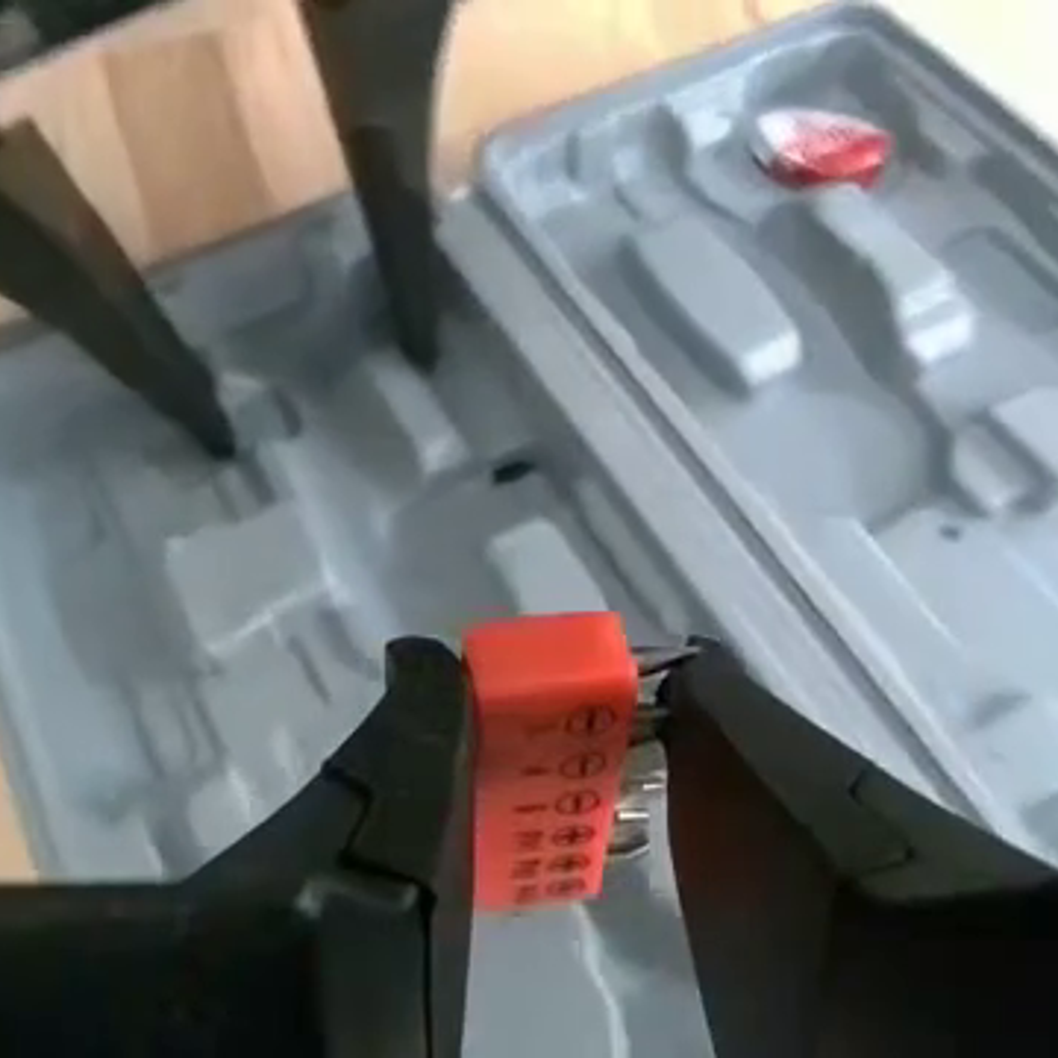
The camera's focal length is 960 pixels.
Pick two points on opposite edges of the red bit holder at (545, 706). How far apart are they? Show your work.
Real span ≈ 3.4 cm
Edge pixels: (550, 616), (560, 901)
Span in pixels = √((560 − 550)² + (901 − 616)²) = 285 px
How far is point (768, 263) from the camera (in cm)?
24.8
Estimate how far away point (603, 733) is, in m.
0.101
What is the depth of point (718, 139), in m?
0.257
